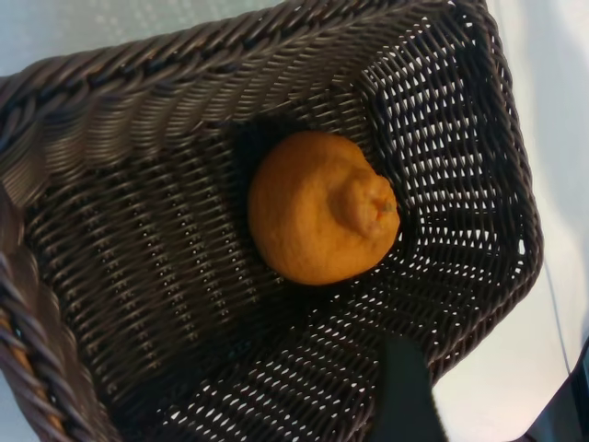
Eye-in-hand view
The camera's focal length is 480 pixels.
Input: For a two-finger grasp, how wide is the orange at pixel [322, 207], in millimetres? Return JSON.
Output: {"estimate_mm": 57}
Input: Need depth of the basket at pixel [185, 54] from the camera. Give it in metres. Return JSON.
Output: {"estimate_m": 0.131}
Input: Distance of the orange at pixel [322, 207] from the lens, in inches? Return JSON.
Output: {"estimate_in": 7.2}
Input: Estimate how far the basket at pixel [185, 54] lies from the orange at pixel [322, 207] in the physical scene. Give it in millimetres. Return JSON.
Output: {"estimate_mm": 77}
